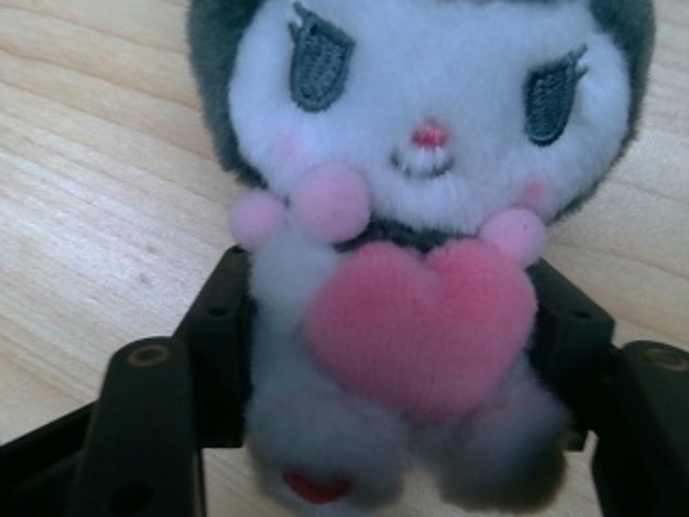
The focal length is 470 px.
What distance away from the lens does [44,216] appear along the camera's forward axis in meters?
0.112

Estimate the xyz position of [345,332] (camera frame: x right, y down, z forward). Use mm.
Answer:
(0, 10, 65)

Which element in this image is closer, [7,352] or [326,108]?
[326,108]

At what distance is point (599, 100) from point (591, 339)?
0.036m

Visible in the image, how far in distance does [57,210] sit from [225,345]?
0.228ft

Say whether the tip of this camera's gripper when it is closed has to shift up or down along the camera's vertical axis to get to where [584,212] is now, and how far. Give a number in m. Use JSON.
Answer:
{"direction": "up", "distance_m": 0.019}

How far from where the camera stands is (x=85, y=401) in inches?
4.63

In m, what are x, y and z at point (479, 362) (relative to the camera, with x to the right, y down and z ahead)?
(0.019, 0.015, 0.065)

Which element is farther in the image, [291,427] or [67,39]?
[67,39]

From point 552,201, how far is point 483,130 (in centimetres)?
1.6

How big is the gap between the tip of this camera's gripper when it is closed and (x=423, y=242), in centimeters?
4.5

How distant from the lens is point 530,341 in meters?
0.081

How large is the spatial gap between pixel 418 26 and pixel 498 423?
59mm

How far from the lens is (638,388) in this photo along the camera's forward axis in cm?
6.3

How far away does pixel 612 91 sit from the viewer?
2.49 inches

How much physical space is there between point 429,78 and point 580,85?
0.066ft

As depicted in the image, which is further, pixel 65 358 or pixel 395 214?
pixel 65 358

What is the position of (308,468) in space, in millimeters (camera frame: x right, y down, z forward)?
(-5, 31, 69)

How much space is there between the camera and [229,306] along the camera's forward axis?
0.075 metres

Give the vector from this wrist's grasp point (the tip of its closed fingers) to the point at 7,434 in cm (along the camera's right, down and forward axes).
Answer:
(-9.5, 3.7, 0.7)

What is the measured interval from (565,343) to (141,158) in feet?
0.320

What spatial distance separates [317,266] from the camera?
6.8 centimetres

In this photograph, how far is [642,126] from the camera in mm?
106

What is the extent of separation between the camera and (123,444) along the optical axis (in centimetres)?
5.2

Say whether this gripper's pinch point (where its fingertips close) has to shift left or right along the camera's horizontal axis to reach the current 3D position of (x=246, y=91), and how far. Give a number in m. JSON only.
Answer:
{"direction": "left", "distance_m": 0.020}
